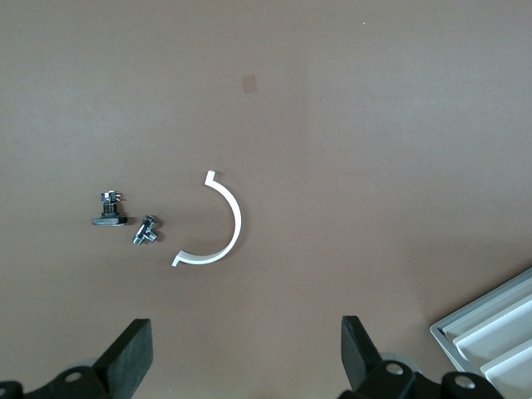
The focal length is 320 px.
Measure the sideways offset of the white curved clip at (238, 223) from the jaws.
4.6 cm left
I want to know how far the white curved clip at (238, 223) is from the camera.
58.7 cm
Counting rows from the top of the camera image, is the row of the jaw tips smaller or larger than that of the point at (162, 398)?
smaller
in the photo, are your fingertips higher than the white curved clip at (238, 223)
no
